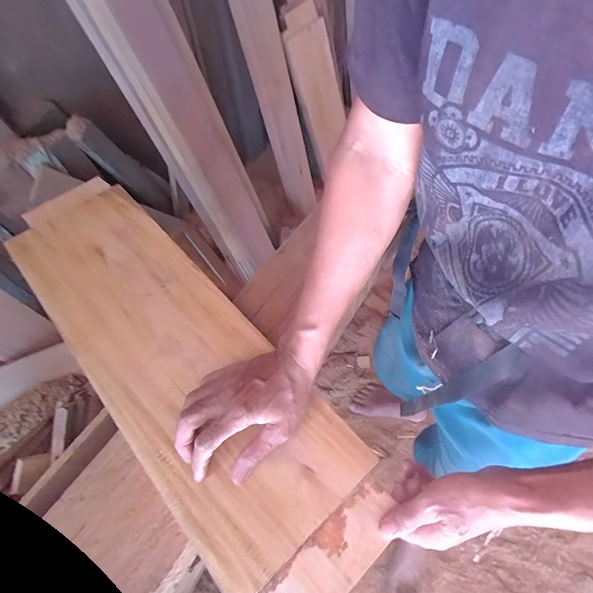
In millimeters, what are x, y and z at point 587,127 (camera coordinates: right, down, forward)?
(130, -75, 155)

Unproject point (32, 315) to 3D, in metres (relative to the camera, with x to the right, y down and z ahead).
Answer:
(-0.758, 0.056, 1.062)

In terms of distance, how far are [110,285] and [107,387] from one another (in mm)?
148

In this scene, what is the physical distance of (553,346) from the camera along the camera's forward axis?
9.99 inches

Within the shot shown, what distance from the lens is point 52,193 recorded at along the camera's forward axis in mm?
1063

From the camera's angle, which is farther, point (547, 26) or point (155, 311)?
point (155, 311)

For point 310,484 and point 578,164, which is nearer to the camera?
point 578,164

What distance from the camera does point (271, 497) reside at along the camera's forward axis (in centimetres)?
35.4

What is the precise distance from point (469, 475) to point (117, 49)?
83.4 cm

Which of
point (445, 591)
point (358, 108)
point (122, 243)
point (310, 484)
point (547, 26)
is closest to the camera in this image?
point (547, 26)

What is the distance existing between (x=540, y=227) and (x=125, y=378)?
1.424 feet

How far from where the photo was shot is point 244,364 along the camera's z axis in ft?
1.315

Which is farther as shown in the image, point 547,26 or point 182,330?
point 182,330

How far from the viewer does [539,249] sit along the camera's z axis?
21.6 centimetres

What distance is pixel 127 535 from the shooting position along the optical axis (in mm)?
371

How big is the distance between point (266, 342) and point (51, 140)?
914 millimetres

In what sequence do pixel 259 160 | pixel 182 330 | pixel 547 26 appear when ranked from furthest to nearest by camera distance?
pixel 259 160 → pixel 182 330 → pixel 547 26

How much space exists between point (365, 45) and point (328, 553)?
0.440 meters

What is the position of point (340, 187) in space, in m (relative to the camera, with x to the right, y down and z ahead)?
(0.042, -0.101, 0.334)

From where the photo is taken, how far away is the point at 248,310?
20.05 inches

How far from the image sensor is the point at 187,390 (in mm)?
418

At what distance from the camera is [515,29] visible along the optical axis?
0.155m

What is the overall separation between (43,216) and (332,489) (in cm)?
58.6
